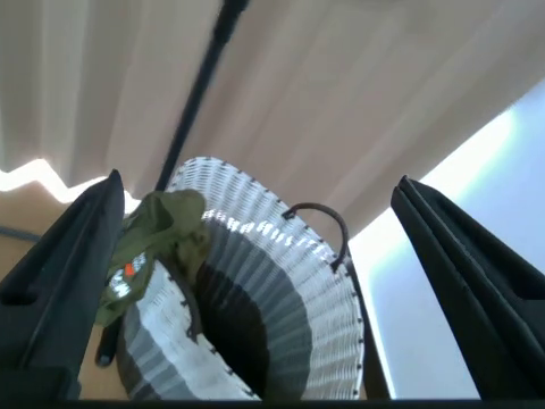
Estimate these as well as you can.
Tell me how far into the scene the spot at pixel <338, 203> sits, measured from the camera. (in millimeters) 1201 mm
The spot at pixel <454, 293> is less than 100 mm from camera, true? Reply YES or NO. NO
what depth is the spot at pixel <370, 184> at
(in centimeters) 114.1 cm
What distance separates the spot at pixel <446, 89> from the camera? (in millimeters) 916 mm
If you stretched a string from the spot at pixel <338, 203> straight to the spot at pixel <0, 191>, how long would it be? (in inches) 38.2 in
